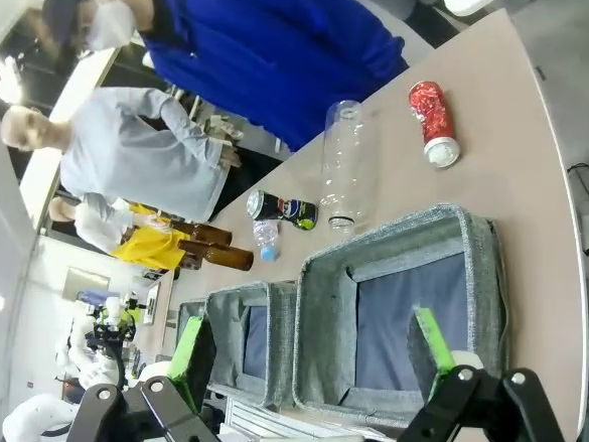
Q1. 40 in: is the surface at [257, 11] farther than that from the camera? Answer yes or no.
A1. No.

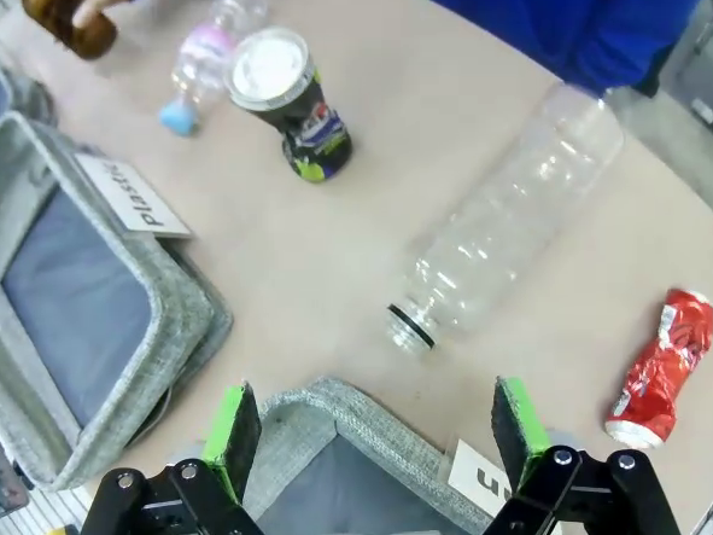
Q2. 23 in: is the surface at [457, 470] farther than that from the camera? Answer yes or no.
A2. No.

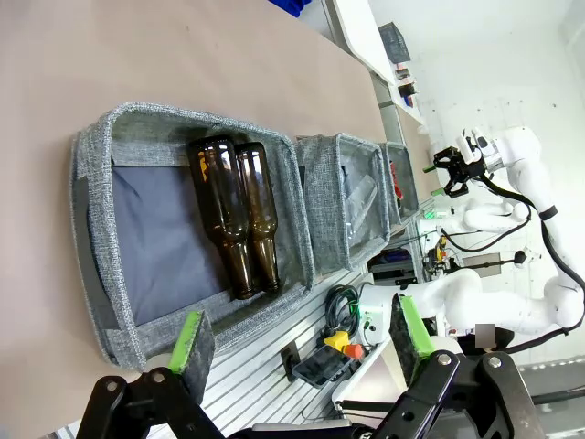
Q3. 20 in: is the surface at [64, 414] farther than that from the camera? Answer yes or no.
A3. No.

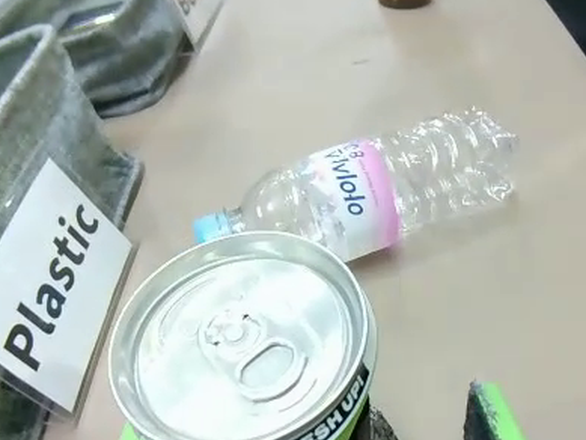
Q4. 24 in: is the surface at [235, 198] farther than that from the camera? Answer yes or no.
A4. No.

